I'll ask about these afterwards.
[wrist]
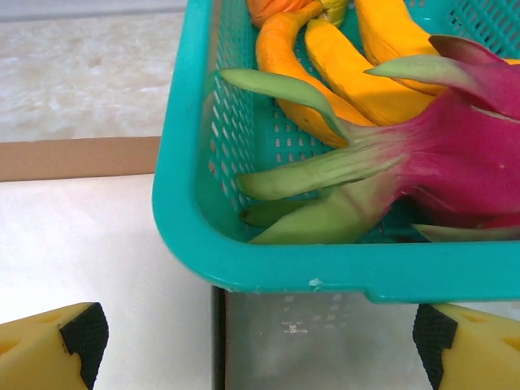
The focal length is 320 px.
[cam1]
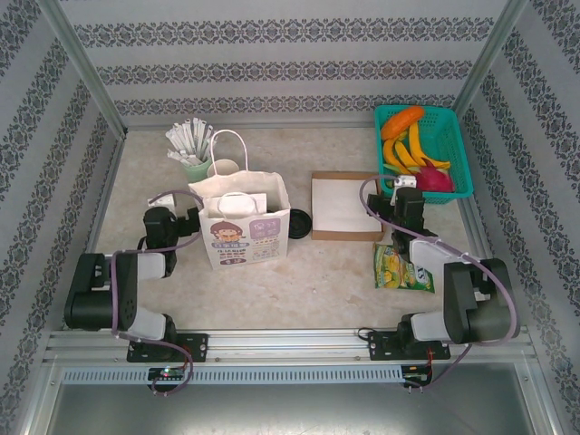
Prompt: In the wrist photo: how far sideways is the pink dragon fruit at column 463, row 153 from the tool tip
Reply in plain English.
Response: Laterally, the pink dragon fruit at column 463, row 153 lies away from the gripper tips by 3.4 inches to the right.

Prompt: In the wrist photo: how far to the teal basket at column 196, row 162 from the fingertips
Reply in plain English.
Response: The straight-line distance between the gripper tips and the teal basket at column 196, row 162 is 2.1 inches.

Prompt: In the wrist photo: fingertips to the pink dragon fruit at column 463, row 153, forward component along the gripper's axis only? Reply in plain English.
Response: Moving straight along its axis, the tool tip reaches the level of the pink dragon fruit at column 463, row 153 after 2.4 inches.

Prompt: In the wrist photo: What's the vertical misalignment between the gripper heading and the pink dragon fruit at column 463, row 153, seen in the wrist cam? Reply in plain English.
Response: To bring the jaws onto the pink dragon fruit at column 463, row 153 vertically in the wrist view, the gripper should travel 1.2 inches up.

